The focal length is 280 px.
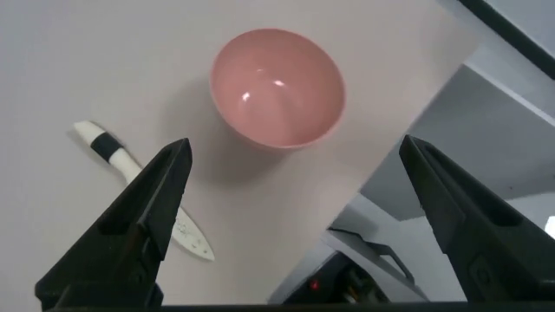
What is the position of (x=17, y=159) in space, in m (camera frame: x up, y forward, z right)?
(-0.002, 0.292, -0.271)

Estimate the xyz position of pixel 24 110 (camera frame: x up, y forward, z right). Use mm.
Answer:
(53, 312, -283)

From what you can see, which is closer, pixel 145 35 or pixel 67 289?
pixel 67 289

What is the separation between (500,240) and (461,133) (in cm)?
67.1

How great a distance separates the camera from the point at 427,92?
45.4 cm

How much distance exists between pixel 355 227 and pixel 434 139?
55.5 cm

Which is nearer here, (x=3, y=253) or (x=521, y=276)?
(x=521, y=276)

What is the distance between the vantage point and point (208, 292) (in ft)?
0.921

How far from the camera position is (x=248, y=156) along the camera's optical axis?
1.129 ft

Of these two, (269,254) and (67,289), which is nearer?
(67,289)

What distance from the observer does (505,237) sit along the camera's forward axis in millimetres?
71

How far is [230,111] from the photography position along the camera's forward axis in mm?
338

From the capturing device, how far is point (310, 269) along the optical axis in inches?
36.74

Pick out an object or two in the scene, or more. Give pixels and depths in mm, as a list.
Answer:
- bowl [277, 87]: 369 mm
- knife [188, 234]: 290 mm

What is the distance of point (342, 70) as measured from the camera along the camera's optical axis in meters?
0.432

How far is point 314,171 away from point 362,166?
0.067 meters

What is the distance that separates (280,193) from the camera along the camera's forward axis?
0.334 metres
